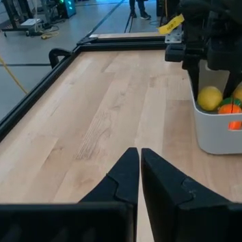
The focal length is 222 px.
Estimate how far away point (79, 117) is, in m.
0.464
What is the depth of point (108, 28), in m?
4.220
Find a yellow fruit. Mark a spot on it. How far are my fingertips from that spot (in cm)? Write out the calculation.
Where the fingertips would meet: at (141, 159), depth ≈ 11.0 cm
Yellow fruit: at (209, 98), depth ≈ 37.7 cm
Forward = object depth − fingertip depth = 37.7 − 11.0 = 26.7 cm
Right of the fingertips ≈ 14.2 cm
Down from the fingertips ≈ -5.8 cm
Straight-line distance = √(forward² + right² + down²) = √(26.7² + 14.2² + (-5.8)²) = 30.8 cm
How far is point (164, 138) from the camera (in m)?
0.388
